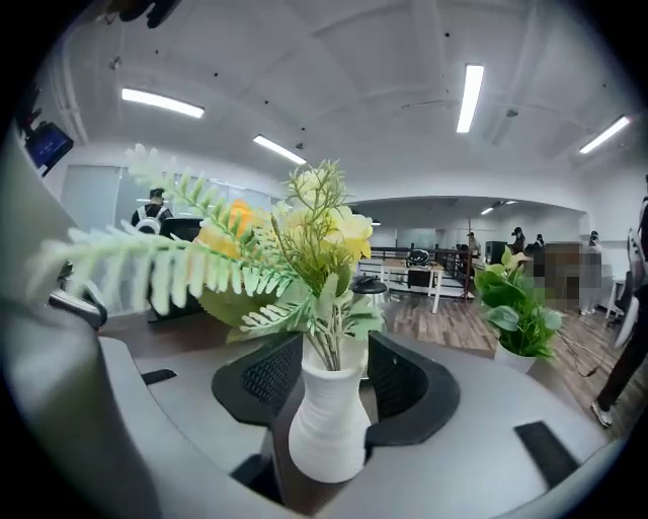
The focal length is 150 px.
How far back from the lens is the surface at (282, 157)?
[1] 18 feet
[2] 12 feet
[2] 12 feet
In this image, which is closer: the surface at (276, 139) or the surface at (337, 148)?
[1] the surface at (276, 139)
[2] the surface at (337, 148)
[1] the surface at (276, 139)
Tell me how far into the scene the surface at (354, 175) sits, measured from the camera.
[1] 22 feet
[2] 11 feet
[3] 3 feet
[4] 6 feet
[2] 11 feet
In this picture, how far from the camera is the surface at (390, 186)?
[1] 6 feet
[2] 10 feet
[2] 10 feet
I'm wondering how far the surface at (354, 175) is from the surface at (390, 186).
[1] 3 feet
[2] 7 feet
[1] 3 feet
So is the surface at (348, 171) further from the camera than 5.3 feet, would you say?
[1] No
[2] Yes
[2] Yes
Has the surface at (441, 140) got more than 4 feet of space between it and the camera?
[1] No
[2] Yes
[2] Yes
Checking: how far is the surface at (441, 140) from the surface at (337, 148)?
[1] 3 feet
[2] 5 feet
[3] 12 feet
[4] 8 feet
[4] 8 feet
